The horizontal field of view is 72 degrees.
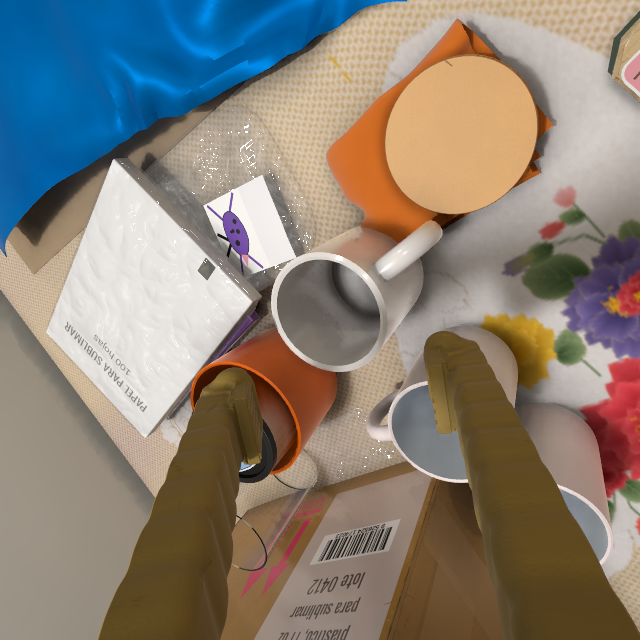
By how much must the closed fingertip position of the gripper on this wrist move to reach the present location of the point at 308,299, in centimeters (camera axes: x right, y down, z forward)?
(-2.0, -5.2, 10.6)

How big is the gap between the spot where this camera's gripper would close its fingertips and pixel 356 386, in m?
0.18

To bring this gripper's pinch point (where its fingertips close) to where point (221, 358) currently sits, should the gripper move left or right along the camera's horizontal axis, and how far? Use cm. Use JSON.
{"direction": "left", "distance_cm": 9.3}

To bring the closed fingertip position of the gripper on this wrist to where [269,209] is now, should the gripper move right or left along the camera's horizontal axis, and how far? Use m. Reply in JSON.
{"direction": "left", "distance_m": 0.053}

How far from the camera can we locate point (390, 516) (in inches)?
13.81

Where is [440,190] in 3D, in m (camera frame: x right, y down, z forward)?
(0.078, -0.084, 0.284)

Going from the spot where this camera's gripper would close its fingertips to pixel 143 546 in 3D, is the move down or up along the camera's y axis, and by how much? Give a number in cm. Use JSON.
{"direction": "down", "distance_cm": 1.9}

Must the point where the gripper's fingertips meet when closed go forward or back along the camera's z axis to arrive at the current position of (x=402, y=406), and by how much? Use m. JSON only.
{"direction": "forward", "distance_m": 0.088}

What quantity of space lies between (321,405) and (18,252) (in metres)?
0.46

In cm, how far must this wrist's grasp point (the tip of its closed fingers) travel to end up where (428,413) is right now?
14.5

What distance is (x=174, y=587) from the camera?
0.297 feet

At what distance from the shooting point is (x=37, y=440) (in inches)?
23.32

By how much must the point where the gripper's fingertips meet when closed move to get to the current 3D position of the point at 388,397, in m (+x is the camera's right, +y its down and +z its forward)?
(0.046, 0.028, 0.135)

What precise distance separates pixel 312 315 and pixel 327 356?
1.66 inches

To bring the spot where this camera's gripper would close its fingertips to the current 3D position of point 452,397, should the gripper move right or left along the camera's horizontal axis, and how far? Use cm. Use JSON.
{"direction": "right", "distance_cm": 4.3}

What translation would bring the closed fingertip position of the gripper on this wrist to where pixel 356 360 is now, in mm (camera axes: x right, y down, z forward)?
(13, -10, 57)

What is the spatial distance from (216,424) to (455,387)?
97 millimetres

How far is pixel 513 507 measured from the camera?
0.315ft

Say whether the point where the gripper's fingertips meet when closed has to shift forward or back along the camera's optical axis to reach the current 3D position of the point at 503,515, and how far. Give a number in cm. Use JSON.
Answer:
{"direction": "back", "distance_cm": 13.6}

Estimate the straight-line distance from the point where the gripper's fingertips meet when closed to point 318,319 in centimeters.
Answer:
11.4
